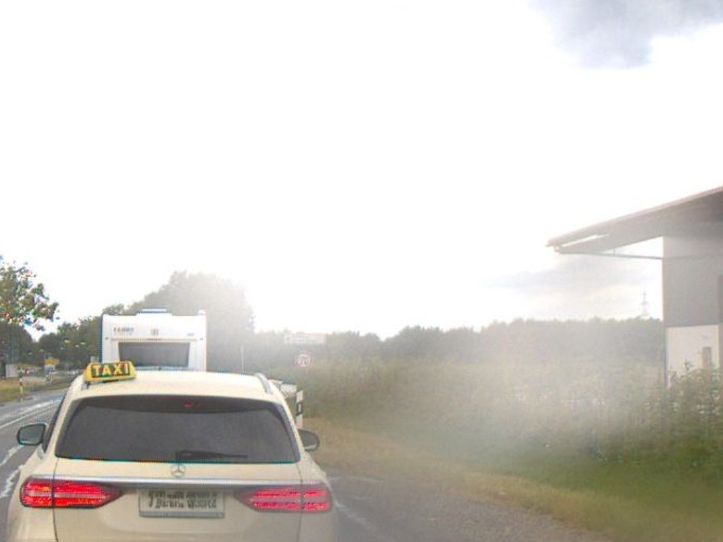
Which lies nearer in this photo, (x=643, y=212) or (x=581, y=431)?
(x=581, y=431)

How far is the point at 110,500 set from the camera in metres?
8.55

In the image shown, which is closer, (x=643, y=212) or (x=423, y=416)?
(x=423, y=416)

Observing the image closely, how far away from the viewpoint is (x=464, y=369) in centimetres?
4329

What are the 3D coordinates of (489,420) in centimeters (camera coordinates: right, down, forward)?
(290, 326, 3941)

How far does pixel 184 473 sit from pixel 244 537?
43 centimetres

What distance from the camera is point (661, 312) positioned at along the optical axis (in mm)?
81404

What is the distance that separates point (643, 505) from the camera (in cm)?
2078

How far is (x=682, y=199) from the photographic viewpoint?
2447 inches

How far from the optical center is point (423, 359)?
50.0m

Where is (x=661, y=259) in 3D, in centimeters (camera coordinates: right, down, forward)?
(1376, -45, 8131)

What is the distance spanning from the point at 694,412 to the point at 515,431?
11.0m

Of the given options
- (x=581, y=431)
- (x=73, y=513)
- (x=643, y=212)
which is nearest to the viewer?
(x=73, y=513)

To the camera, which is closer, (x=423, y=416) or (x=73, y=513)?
(x=73, y=513)

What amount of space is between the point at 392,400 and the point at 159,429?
45.7 m

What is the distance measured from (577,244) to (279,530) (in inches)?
2888

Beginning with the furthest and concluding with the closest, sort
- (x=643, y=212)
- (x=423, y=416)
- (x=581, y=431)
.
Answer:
(x=643, y=212) → (x=423, y=416) → (x=581, y=431)

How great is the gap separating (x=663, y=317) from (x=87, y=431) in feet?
243

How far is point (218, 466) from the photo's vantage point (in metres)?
8.64

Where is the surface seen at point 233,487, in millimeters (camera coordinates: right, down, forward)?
(-646, 1043, 8607)

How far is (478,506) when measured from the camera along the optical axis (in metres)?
20.4

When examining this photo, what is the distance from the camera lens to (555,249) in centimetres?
8095

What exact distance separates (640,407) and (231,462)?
66.9 ft
